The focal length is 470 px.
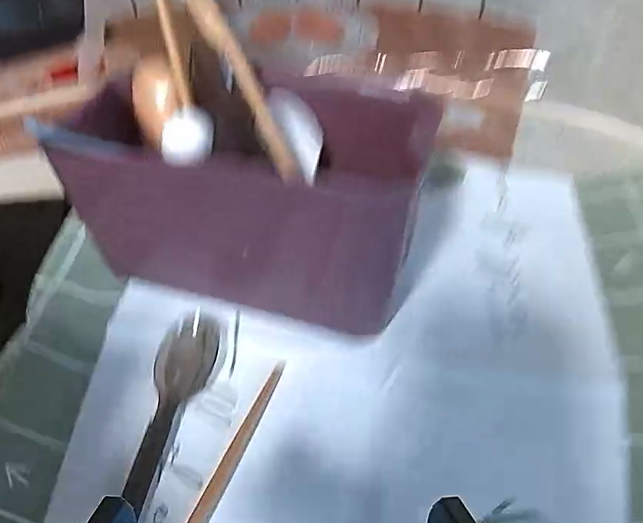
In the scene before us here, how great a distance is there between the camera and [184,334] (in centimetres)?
24.9

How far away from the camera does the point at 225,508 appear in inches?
7.43

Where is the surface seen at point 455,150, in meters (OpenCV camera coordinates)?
(0.102, -0.089, 0.349)

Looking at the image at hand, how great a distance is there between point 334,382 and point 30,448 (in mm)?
168

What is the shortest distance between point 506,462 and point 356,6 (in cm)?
29.2

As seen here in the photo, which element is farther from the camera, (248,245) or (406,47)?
(406,47)

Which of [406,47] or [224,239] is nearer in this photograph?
[224,239]

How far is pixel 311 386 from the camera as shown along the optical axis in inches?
9.04

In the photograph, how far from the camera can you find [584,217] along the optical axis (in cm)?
31.4

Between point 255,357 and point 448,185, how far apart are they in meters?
0.186

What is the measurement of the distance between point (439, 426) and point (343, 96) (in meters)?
0.168

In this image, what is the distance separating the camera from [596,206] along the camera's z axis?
315 millimetres

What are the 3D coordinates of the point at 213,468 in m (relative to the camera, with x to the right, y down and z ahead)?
(-0.050, 0.096, 0.201)

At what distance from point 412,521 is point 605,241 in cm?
23.5

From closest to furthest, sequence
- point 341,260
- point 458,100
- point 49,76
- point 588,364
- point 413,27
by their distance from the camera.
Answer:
point 341,260
point 588,364
point 413,27
point 458,100
point 49,76

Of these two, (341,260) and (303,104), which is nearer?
(341,260)

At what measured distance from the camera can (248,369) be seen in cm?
23.7

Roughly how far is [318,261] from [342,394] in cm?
6.8

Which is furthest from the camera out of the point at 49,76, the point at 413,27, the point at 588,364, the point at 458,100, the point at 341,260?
the point at 49,76

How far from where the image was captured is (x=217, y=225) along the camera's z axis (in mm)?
212

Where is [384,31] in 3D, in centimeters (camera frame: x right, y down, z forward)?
(4.5, -16.4, 30.3)

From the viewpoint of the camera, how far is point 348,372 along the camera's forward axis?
0.769 ft

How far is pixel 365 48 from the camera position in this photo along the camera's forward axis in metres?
0.315
